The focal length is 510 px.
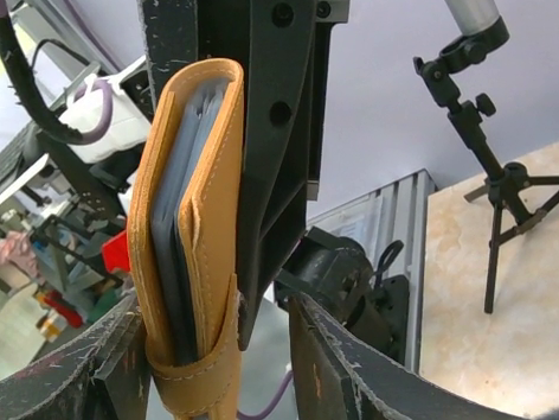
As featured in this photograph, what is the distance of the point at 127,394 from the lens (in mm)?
106

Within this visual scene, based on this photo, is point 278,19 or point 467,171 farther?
point 467,171

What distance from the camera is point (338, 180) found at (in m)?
0.795

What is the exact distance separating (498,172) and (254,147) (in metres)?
0.386

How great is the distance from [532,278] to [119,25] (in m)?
0.605

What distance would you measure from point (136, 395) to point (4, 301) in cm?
511.4

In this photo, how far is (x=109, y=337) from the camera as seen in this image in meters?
0.102

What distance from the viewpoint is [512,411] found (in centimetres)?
40.5

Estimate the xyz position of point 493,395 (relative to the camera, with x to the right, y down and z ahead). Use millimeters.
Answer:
(173, 151, 425)

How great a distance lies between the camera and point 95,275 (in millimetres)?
3681

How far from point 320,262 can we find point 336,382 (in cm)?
38.1

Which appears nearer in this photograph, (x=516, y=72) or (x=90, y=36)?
(x=516, y=72)

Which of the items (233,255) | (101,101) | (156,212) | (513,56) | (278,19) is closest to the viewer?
(156,212)

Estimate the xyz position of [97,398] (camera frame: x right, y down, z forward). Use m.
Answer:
(-0.031, 0.032, 0.084)

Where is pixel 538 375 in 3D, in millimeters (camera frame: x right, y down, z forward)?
(202, 130, 413)

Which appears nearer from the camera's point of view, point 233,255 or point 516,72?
point 233,255

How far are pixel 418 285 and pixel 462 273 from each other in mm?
50

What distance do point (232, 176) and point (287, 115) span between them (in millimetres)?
63

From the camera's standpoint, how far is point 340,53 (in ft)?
2.194

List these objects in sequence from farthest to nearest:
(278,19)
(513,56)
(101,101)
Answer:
(513,56), (101,101), (278,19)

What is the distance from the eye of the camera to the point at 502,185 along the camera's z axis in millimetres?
501

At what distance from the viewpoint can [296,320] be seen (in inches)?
5.38

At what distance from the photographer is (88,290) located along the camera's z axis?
12.184 ft
